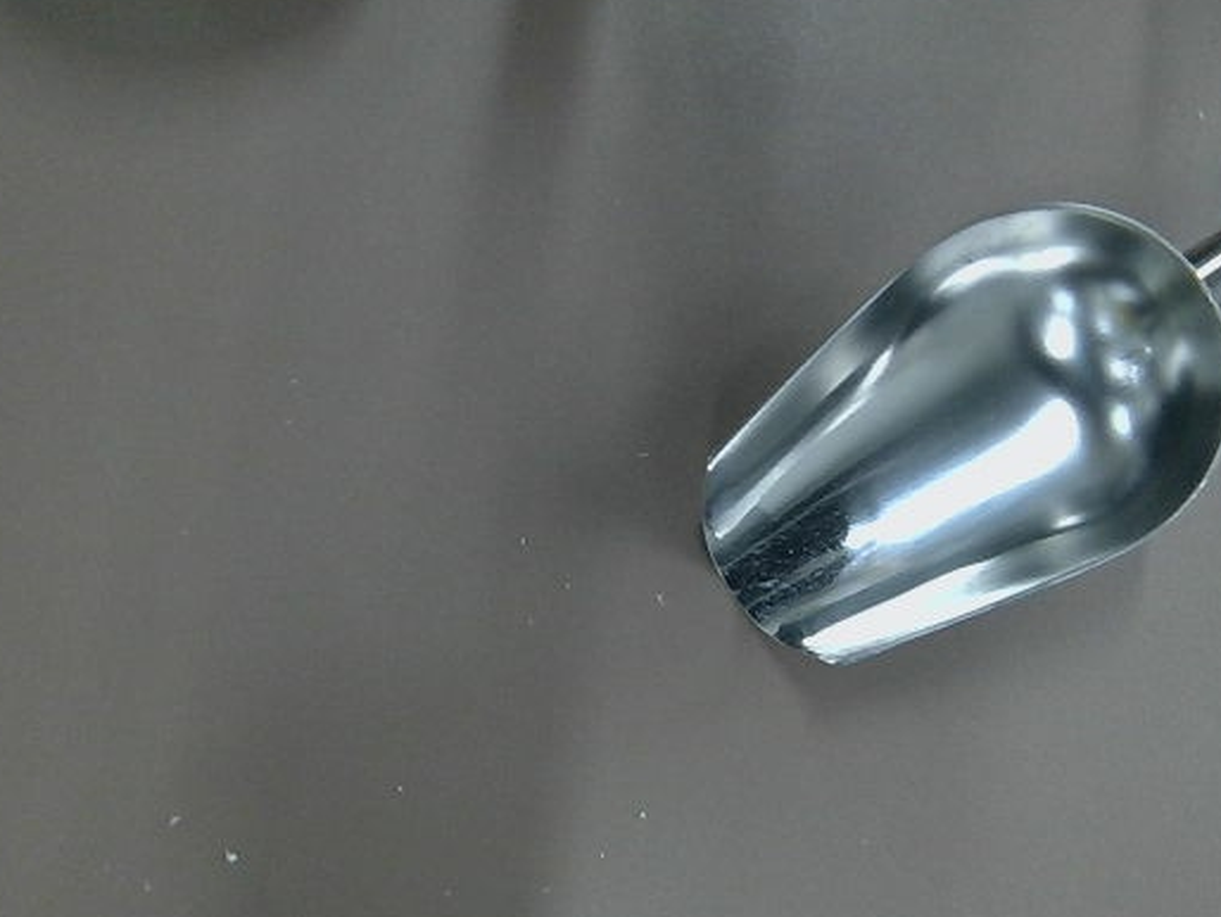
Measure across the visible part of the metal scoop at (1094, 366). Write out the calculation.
Actual span ≈ 9.0 cm
Endpoints: (1031, 209), (1159, 526)
Span in the image = √((1159 − 1031)² + (526 − 209)²) = 342 px
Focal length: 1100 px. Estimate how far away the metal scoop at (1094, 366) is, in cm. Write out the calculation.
Depth = focal length × actual span / span in the image = 1100 × 9.0 / 342 = 28.9 cm
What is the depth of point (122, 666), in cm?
31.5
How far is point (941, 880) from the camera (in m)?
0.316
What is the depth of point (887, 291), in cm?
29.8
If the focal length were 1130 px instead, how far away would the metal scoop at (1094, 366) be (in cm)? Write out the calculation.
Depth = focal length × actual span / span in the image = 1130 × 9.0 / 342 = 29.7 cm
